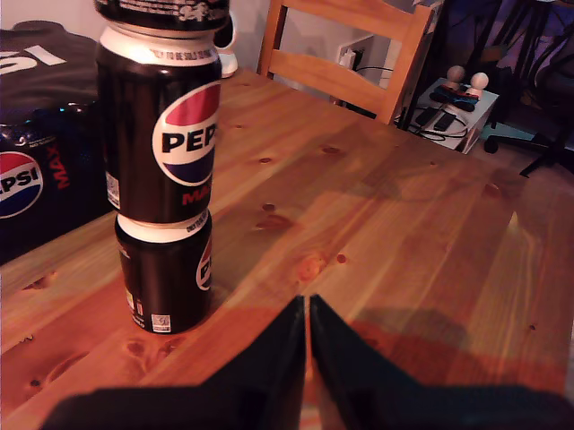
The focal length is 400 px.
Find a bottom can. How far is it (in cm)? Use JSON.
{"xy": [166, 260], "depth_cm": 27.0}
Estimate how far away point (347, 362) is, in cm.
8.8
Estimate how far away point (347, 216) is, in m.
0.48
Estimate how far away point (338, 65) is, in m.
0.81
